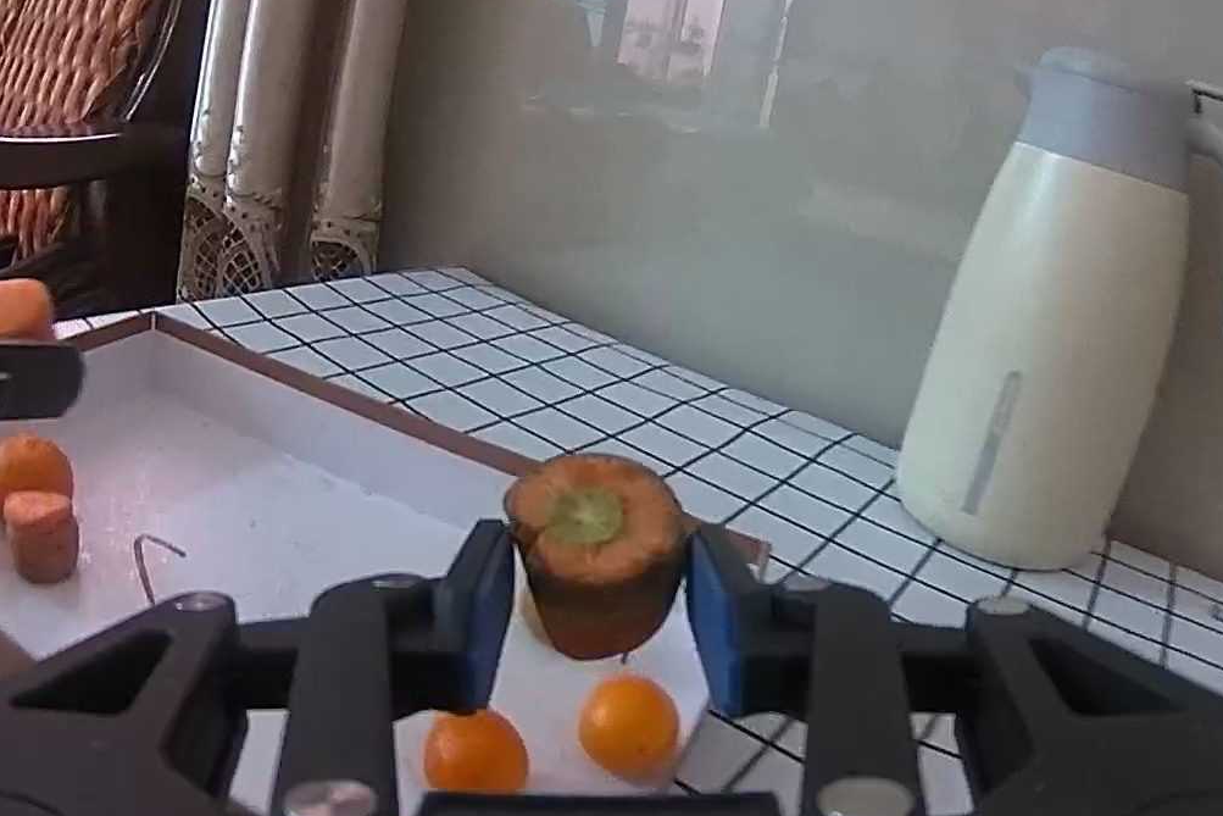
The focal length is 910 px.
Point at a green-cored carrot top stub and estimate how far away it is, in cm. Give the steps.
Pixel: (599, 551)
Edge pixels: (586, 455), (626, 653)
Apparent size = sqrt((626 - 586)^2 + (653 - 455)^2) = 202 px
Real size: about 3.3 cm
Depth = focal length * real size / apparent size = 910 * 3.3 / 202 = 14.9 cm
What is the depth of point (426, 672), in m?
0.094
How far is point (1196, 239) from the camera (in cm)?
45.8
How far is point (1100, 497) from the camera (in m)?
0.431
